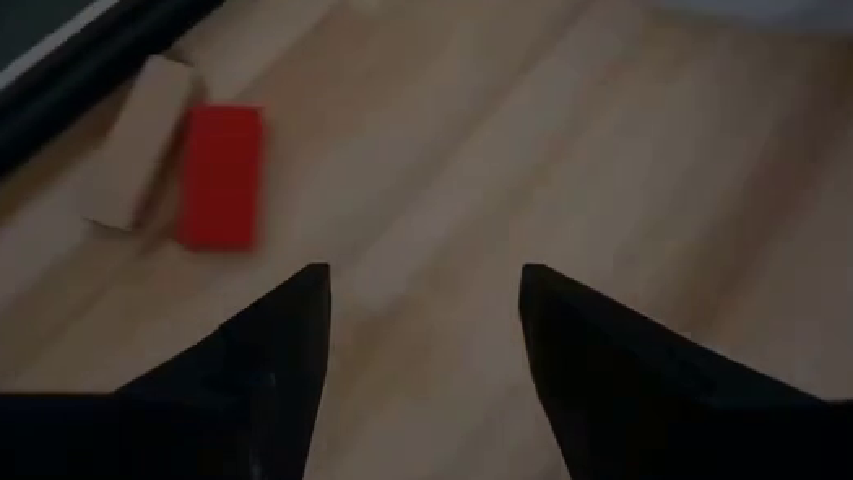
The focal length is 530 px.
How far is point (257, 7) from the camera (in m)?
0.259
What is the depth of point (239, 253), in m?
0.227
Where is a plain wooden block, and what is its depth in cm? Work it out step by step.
Location: (137, 147)
Endpoints: (97, 222), (173, 60)
Apparent size = √((173 − 97)² + (222 − 60)²) = 179 px
Physical size ≈ 7.7 cm
Depth = focal length × physical size / apparent size = 530 × 7.7 / 179 = 22.8 cm
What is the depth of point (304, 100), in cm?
24.9
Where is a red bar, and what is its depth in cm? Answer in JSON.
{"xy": [220, 176], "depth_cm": 21.9}
